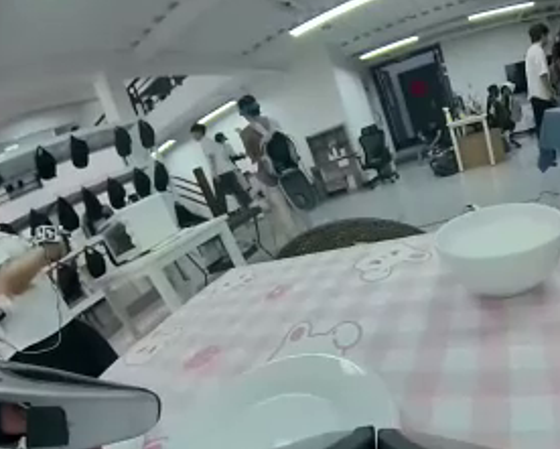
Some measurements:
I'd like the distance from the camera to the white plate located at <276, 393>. 19.4 cm.
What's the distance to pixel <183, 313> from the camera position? 46.3 cm.
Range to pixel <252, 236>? 300.7 cm.
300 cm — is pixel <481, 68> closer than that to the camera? No.
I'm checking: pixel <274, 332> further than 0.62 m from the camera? No.
